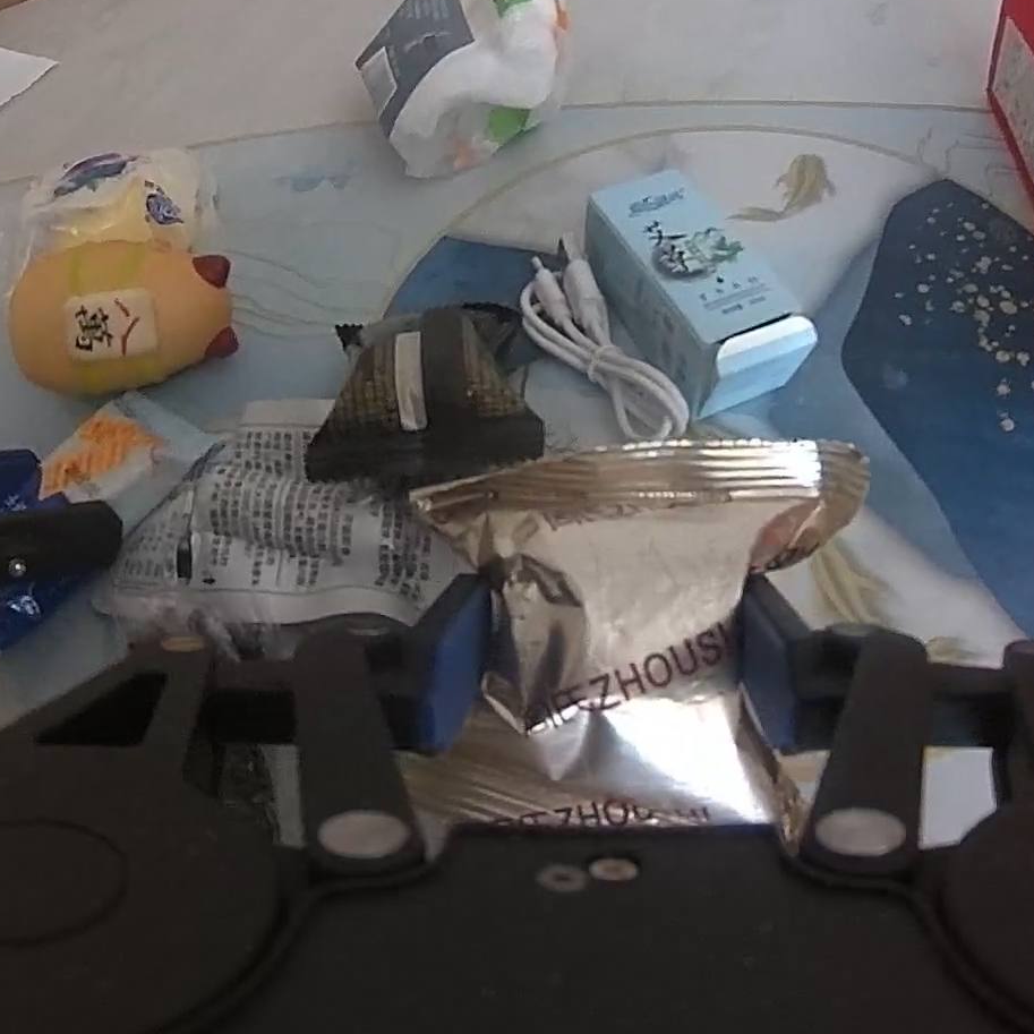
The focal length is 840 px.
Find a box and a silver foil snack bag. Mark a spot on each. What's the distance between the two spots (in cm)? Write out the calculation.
Box: at (700, 302), depth ≈ 21.7 cm
Silver foil snack bag: at (618, 558), depth ≈ 13.5 cm
Gap in the image plane ≈ 5.5 cm
Depth gap = 21.7 - 13.5 = 8.2 cm
Total distance = √(gap in the image plane² + depth gap²) = √(5.5² + 8.2²) = 9.9 cm
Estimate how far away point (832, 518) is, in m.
0.153
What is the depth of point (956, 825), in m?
0.154
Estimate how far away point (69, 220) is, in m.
0.246
